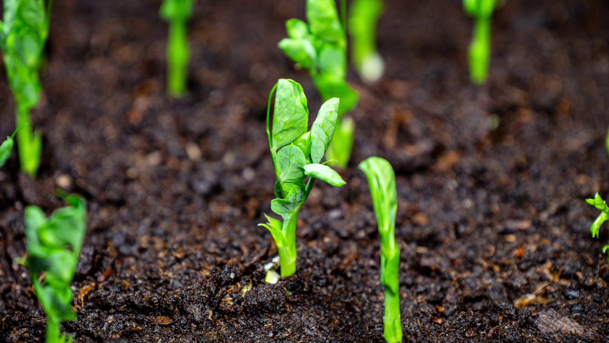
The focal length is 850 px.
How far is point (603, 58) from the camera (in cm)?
34.2
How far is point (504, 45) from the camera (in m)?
0.350
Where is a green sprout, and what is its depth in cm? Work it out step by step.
Pixel: (296, 161)
Opposite edges: (285, 275), (301, 88)
Size in pixels = sqrt((301 - 285)^2 + (275 - 88)^2) = 188 px
Real size ≈ 4.6 cm
Distance from the camera = focal length * real size / size in pixels = 850 * 4.6 / 188 = 20.8 cm
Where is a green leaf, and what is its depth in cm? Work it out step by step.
Pixel: (382, 193)
Opposite edges: (375, 156), (389, 240)
Size in pixels = sqrt((389 - 375)^2 + (240 - 156)^2) = 85 px
Real size ≈ 2.0 cm
Distance from the camera = focal length * real size / size in pixels = 850 * 2.0 / 85 = 20.0 cm
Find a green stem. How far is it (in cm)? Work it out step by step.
Pixel: (178, 58)
Opposite edges: (176, 97), (178, 20)
Size in pixels = sqrt((178 - 176)^2 + (97 - 20)^2) = 77 px
Real size ≈ 2.8 cm
Distance from the camera = focal length * real size / size in pixels = 850 * 2.8 / 77 = 30.9 cm
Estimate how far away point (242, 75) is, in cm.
33.3
